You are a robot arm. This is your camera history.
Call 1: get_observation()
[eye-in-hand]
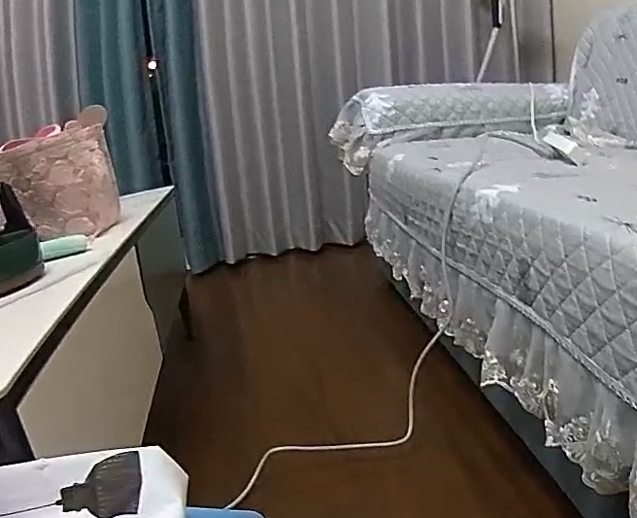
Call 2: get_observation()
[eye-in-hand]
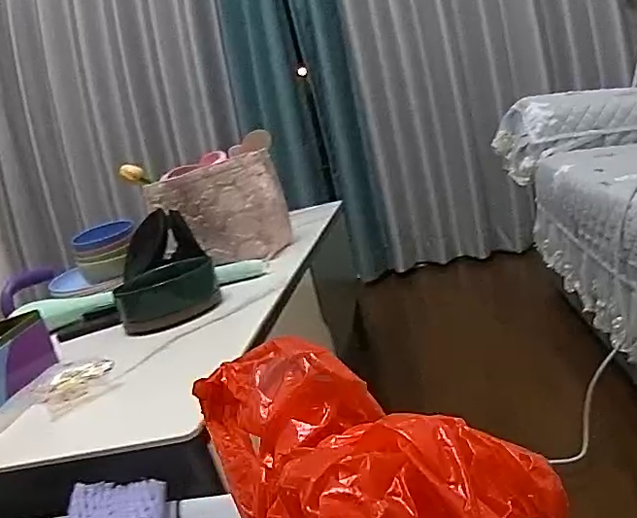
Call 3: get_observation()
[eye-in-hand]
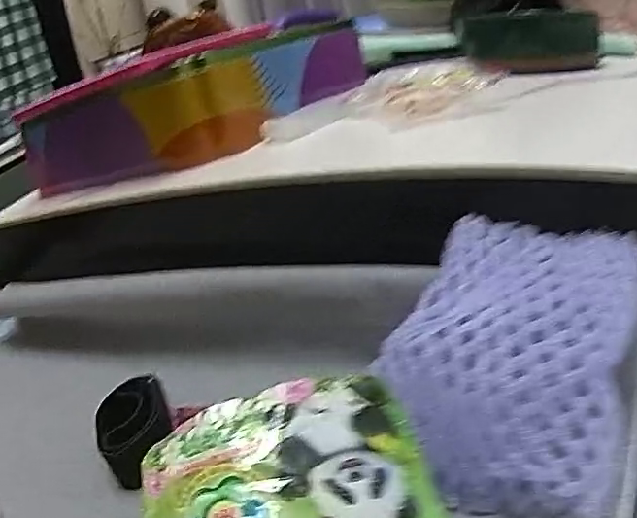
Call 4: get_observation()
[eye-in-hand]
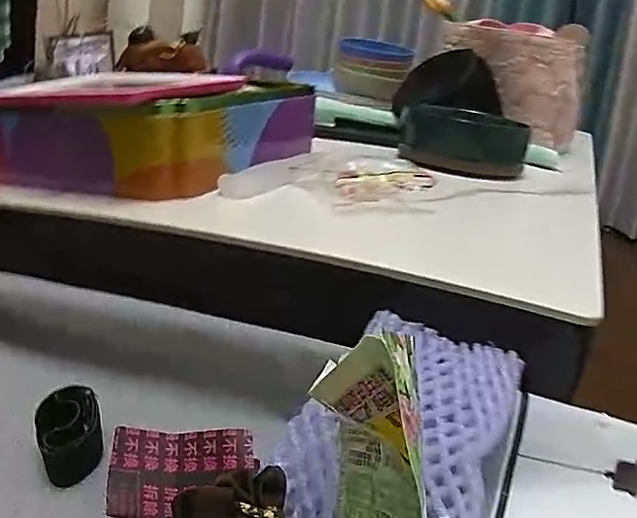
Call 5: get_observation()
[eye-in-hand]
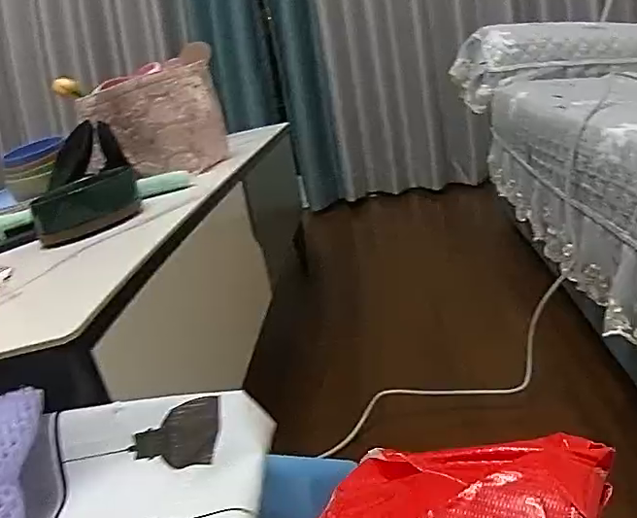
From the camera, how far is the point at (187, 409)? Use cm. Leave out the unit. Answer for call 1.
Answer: 116.8
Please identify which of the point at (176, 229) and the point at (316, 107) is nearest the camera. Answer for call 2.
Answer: point at (176, 229)
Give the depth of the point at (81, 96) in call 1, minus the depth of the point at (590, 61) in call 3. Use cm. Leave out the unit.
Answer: 152.7
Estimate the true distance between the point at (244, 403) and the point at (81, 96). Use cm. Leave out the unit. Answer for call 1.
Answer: 145.7
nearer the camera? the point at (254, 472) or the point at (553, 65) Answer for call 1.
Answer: point at (254, 472)
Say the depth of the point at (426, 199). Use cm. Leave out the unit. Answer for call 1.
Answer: 111.8
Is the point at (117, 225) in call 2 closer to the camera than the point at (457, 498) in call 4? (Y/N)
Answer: N
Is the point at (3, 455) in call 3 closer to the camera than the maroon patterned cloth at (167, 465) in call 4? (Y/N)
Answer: N
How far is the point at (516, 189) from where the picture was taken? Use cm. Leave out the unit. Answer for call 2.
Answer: 213.8
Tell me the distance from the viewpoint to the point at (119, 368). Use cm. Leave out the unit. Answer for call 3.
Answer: 38.3
